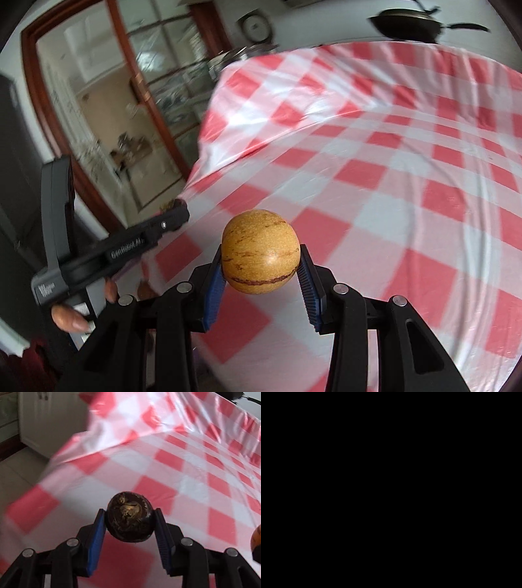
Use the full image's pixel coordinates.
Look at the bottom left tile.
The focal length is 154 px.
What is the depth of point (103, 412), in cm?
23.0
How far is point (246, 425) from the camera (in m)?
0.43
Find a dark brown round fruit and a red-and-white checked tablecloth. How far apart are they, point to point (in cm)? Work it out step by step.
Dark brown round fruit: at (129, 516), depth ≈ 10.5 cm
Red-and-white checked tablecloth: at (194, 466), depth ≈ 29.9 cm
Offset across the image ≈ 14.0 cm
Depth offset = 29.9 - 10.5 = 19.4 cm
Total distance = sqrt(offset across the image^2 + depth offset^2) = sqrt(14.0^2 + 19.4^2) = 23.9 cm
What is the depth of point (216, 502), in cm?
22.6
